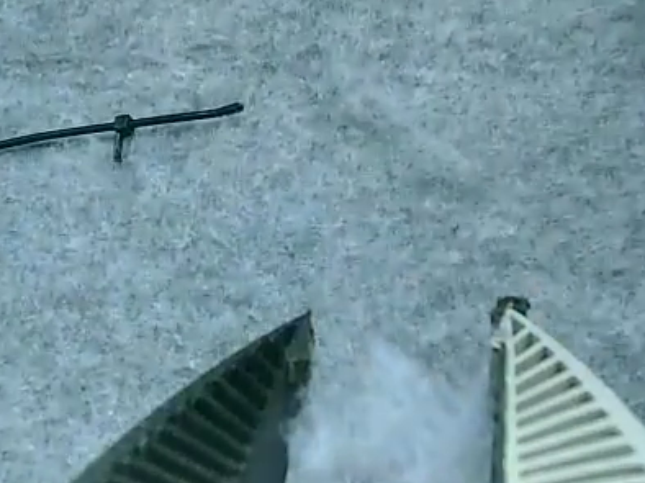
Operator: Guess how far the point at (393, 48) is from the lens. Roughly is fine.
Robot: Roughly 0.19 metres.
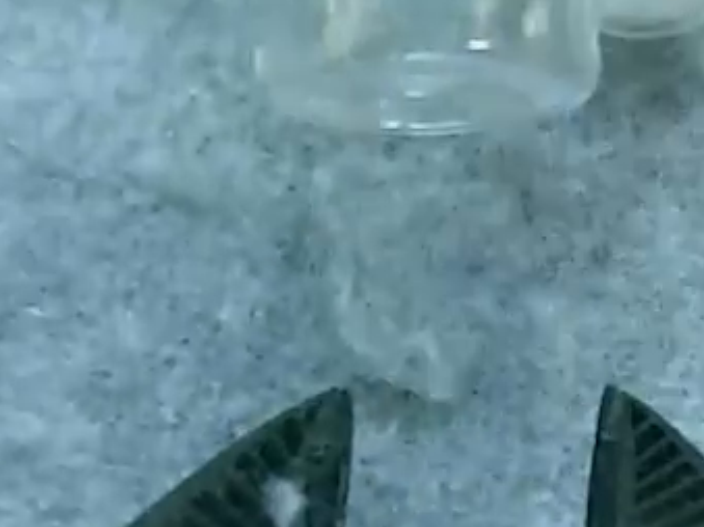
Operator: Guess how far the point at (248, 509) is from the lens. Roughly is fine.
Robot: Roughly 0.10 metres.
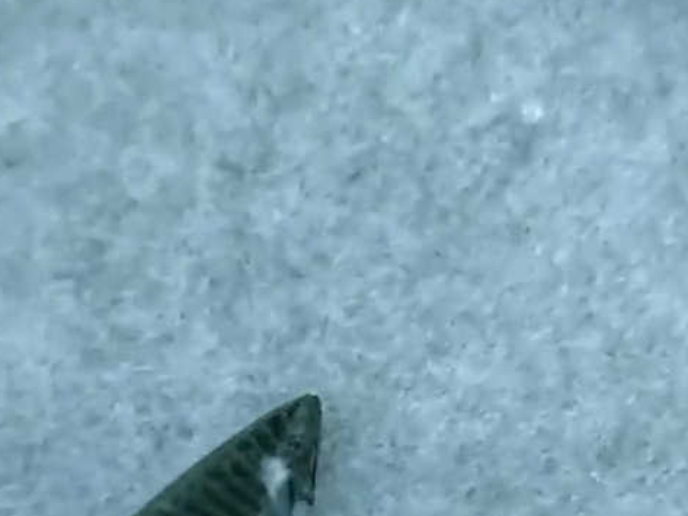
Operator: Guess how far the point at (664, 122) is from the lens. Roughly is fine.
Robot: Roughly 0.13 metres.
